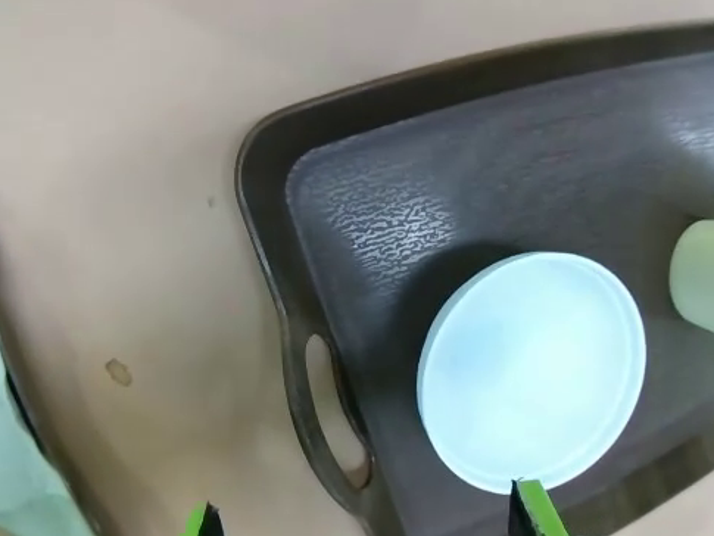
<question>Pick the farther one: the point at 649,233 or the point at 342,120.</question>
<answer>the point at 649,233</answer>
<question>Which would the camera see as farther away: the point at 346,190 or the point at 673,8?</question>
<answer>the point at 673,8</answer>
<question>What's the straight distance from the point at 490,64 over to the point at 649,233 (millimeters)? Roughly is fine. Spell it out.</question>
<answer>one hundred fifty-six millimetres</answer>
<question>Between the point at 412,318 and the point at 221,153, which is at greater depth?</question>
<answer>the point at 412,318</answer>
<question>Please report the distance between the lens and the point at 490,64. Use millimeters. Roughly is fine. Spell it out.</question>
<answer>two hundred fifty-seven millimetres</answer>
